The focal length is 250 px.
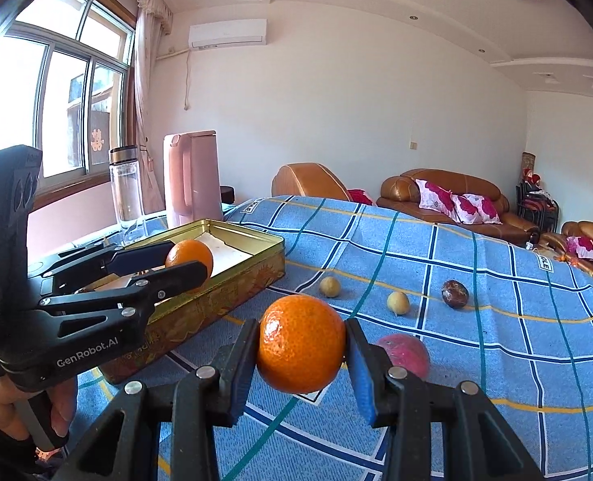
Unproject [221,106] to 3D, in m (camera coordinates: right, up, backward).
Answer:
(-0.769, 1.391, -2.212)

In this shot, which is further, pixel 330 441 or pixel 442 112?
pixel 442 112

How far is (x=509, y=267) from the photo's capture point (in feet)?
0.96

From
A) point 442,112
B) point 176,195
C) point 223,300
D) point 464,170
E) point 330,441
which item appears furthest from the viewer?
point 464,170

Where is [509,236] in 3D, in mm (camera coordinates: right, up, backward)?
(2339, 109, -2006)

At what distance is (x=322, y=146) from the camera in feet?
8.21

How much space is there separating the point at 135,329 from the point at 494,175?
4.17m

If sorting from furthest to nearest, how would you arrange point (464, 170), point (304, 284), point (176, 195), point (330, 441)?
point (464, 170), point (176, 195), point (304, 284), point (330, 441)

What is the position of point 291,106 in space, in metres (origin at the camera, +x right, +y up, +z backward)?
(-0.057, 1.388, -2.312)

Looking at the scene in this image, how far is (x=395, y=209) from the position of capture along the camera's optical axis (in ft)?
7.37

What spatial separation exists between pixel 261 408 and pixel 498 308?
318 millimetres

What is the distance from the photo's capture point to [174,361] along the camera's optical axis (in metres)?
0.19

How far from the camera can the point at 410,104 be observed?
2404mm

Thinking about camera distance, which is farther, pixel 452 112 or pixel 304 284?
pixel 452 112

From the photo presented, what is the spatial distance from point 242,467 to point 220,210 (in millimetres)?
528

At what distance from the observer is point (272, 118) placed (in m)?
2.34

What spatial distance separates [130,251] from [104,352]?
0.308ft

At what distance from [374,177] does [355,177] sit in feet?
0.72

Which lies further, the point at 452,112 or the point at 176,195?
the point at 452,112

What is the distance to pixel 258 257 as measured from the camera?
0.30 metres

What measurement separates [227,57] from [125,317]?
281.9 centimetres

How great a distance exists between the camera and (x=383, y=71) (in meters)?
2.23

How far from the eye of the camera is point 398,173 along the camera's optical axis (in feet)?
8.80
